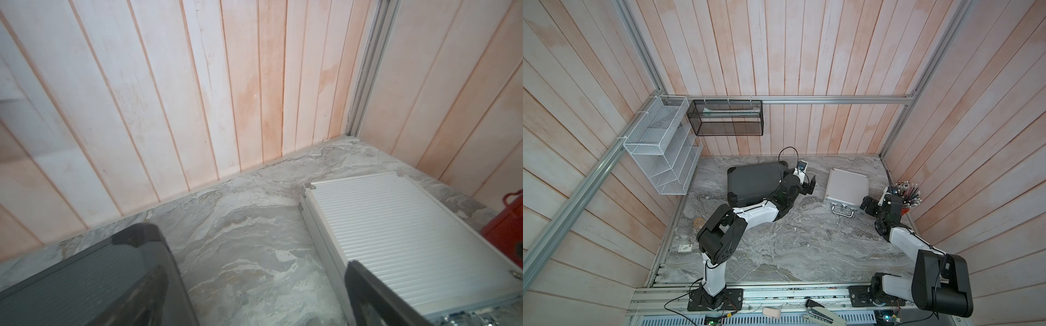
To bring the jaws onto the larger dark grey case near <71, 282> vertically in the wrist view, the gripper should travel 91 millimeters down.
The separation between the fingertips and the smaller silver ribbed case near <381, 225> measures 249 millimeters.
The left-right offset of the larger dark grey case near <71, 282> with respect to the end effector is 187 millimeters left.
